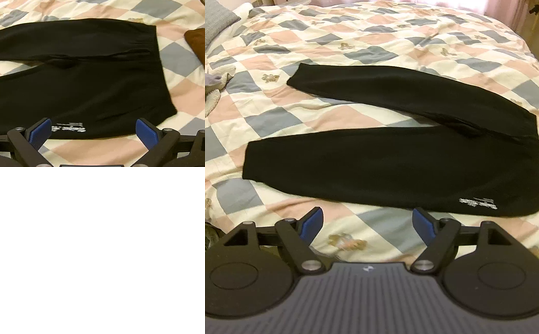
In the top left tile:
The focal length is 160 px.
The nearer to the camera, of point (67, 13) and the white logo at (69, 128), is the white logo at (69, 128).
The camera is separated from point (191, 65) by 46.6 centimeters.
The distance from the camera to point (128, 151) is 34.4 centimeters.
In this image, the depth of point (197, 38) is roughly 48.7 centimeters.
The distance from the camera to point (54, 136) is 35.3 centimeters.
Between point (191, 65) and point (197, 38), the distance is 11.1 centimeters.
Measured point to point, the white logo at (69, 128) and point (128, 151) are 14.4 centimeters apart.
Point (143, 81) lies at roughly 41.7 centimeters from the camera.
